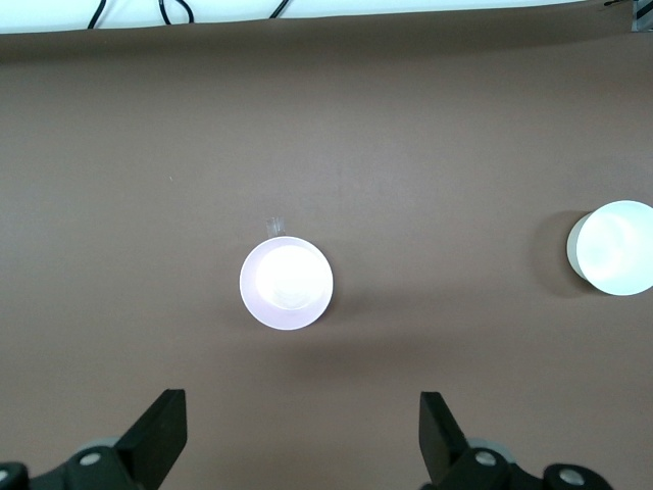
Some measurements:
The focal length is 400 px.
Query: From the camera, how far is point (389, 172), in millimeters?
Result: The camera sees point (389, 172) at a depth of 537 mm.
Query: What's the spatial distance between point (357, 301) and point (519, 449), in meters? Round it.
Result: The real-world distance between point (357, 301) and point (519, 449) is approximately 0.31 m.
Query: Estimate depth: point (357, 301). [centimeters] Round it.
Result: Point (357, 301) has a depth from the camera of 54 cm.
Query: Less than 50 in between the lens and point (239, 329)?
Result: yes
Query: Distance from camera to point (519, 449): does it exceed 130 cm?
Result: no
